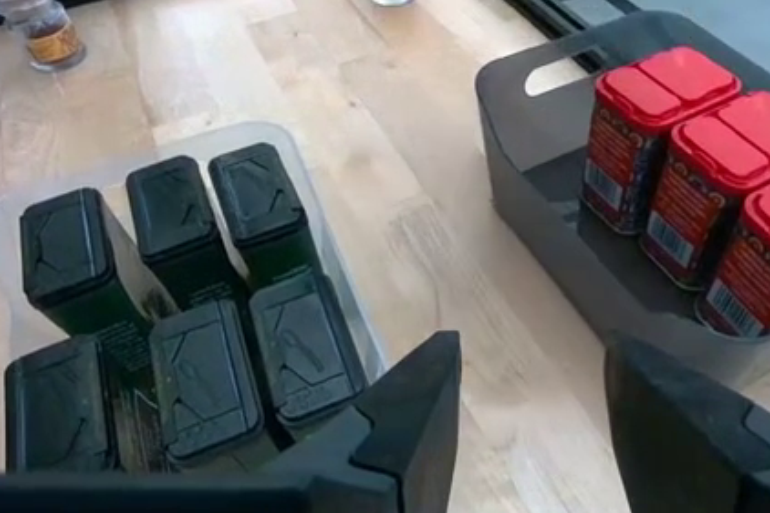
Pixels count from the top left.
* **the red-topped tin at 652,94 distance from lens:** 291 mm
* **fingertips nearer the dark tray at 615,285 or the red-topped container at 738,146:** the dark tray
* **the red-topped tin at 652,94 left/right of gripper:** right
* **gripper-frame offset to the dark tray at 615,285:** 51 mm to the right, 50 mm down and 141 mm forward
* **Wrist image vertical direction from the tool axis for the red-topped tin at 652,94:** up
